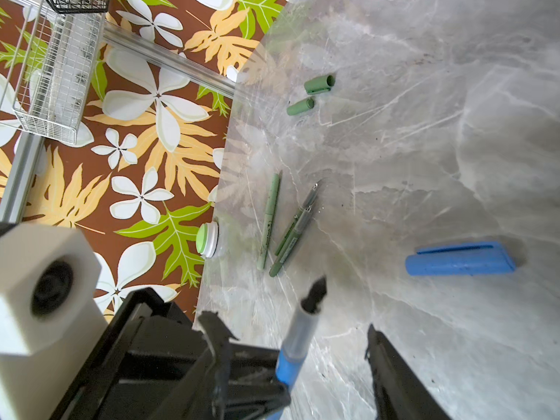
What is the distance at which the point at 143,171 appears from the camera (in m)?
0.70

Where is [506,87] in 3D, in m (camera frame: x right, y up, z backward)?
(0.136, 0.069, -0.138)

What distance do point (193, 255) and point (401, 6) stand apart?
0.71 m

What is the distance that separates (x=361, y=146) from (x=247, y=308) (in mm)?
298

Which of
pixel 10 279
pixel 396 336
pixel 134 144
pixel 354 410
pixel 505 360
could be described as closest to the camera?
pixel 10 279

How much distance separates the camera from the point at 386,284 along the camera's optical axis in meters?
0.19

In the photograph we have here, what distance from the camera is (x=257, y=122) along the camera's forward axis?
514 mm

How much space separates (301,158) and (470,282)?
0.782 ft

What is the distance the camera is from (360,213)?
225mm

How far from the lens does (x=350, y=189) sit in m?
0.24

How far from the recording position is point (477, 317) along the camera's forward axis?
0.13 meters

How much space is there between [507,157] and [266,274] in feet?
0.99

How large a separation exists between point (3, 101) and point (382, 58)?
0.78 m

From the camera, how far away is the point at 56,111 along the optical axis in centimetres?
50.2

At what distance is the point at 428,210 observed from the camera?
0.17 m

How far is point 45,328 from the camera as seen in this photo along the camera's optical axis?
91mm

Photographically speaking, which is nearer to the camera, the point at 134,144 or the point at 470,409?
the point at 470,409

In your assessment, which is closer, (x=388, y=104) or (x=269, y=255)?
(x=388, y=104)

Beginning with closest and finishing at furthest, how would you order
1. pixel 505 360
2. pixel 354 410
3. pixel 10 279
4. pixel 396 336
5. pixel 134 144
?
1. pixel 10 279
2. pixel 505 360
3. pixel 396 336
4. pixel 354 410
5. pixel 134 144

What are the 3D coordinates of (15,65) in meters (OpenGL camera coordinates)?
(-0.582, 0.302, -0.586)

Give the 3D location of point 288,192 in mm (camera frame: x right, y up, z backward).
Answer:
(13, 23, -351)

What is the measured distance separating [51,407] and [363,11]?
1.252 feet

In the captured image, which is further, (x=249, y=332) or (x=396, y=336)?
(x=249, y=332)
